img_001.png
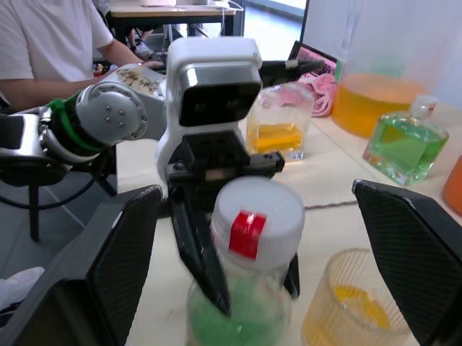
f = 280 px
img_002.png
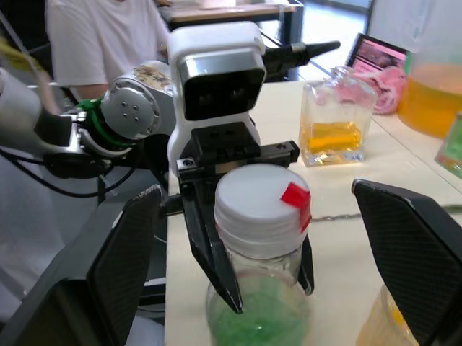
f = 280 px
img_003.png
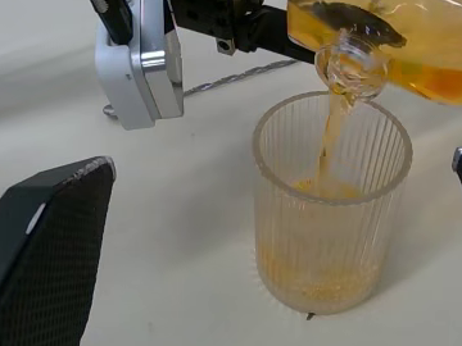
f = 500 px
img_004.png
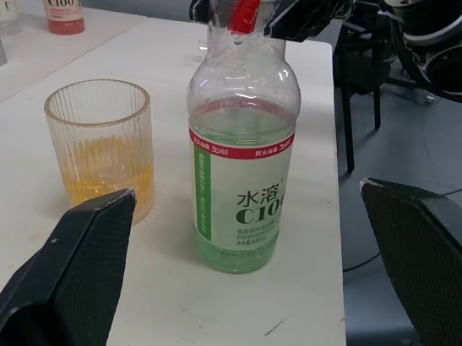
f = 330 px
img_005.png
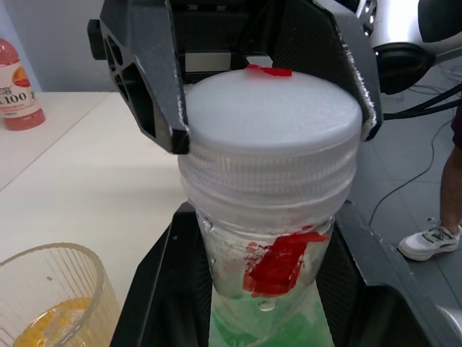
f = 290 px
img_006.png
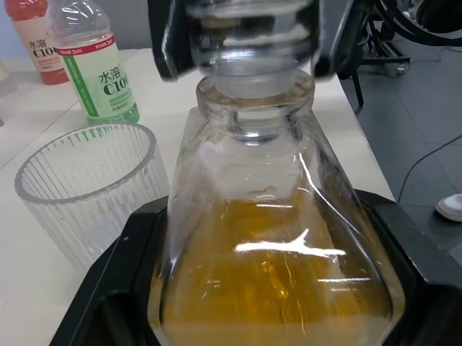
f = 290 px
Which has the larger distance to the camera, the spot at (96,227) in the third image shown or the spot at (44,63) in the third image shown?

the spot at (44,63) in the third image shown

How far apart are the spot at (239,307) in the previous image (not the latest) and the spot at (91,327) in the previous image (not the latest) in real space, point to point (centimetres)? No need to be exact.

10 centimeters

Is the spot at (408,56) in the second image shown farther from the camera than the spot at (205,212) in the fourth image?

yes

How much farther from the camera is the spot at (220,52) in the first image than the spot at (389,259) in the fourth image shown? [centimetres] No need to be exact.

5 centimeters

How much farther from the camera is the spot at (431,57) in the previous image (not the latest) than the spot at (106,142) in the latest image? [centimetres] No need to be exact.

5 centimeters

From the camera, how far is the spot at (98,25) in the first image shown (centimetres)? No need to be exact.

98 centimeters

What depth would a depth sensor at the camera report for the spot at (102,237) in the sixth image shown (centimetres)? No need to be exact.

13 centimeters

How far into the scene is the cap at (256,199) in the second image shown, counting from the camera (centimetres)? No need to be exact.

10 centimeters

